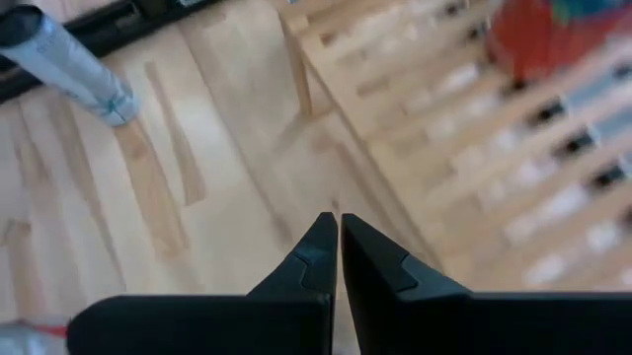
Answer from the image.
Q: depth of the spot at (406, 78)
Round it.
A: 24cm
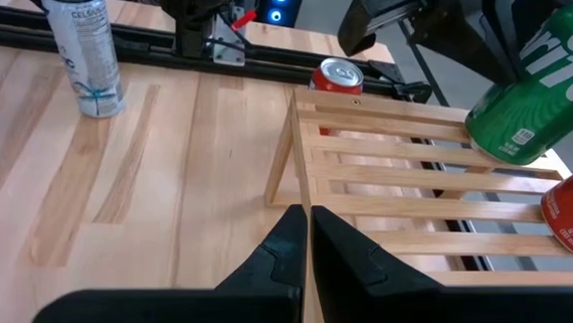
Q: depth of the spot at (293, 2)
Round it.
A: 187cm
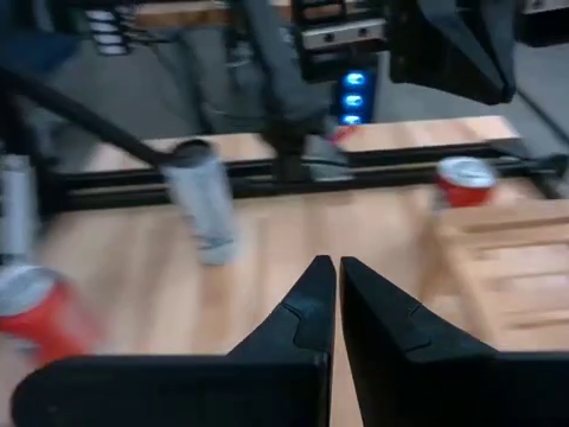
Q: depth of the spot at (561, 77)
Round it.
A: 257cm
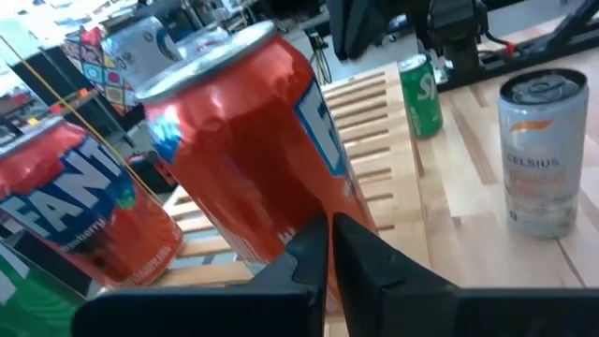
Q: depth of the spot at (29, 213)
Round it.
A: 17cm
